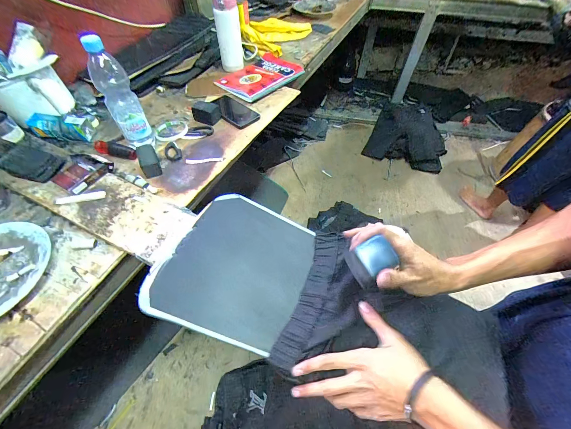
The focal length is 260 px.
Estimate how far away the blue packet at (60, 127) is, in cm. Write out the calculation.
Edges: (27, 125), (95, 129)
Real size ≈ 17.3 cm
Size in pixels = √((95 − 27)² + (129 − 125)²) = 68 px
Depth = focal length × real size ÷ size in pixels = 260 × 17.3 ÷ 68 = 66.1 cm
